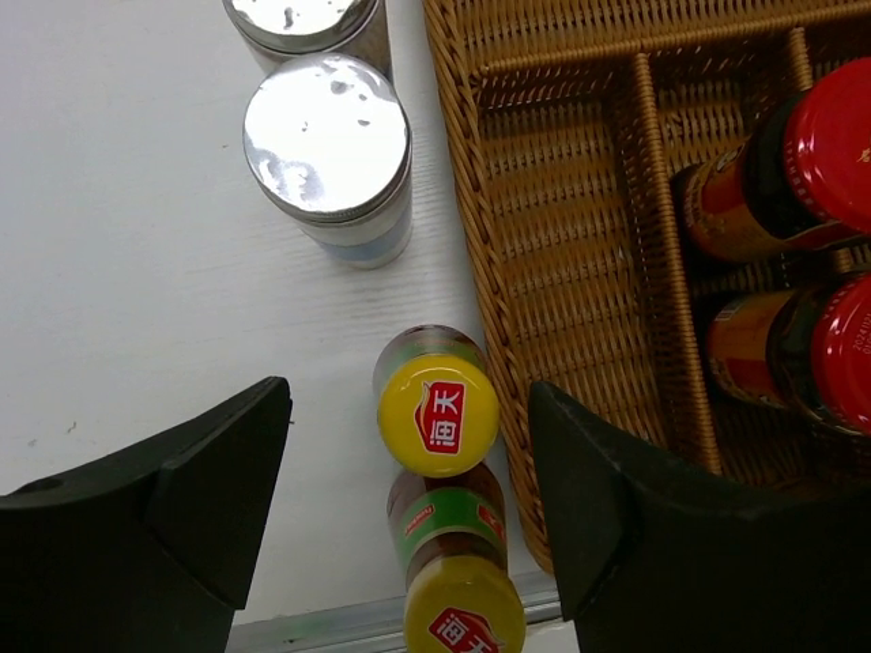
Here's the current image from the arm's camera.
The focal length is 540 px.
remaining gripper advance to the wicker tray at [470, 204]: 0.140 m
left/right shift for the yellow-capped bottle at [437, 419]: right: 0.009 m
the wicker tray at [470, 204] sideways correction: right: 0.027 m
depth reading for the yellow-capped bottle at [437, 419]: 0.157 m
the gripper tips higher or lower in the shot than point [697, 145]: lower
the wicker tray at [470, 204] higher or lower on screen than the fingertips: higher
